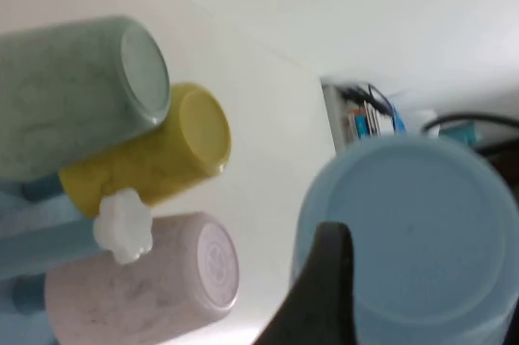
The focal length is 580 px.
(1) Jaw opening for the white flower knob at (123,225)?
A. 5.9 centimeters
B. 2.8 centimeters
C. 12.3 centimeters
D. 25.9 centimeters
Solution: B. 2.8 centimeters
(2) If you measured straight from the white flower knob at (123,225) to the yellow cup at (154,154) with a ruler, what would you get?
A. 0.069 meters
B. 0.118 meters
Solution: A. 0.069 meters
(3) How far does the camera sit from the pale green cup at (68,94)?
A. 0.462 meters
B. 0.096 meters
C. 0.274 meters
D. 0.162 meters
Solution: C. 0.274 meters
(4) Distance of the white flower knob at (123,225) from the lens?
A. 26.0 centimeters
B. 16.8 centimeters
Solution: A. 26.0 centimeters
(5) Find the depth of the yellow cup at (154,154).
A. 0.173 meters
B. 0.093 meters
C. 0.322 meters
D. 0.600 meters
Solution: C. 0.322 meters
